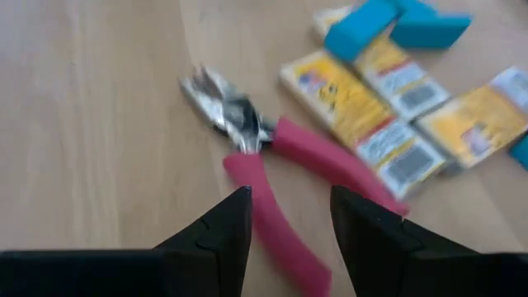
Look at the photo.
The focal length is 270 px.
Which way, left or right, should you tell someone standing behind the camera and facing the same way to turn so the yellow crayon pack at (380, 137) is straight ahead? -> Right.
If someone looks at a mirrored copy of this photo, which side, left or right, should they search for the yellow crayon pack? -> Left.
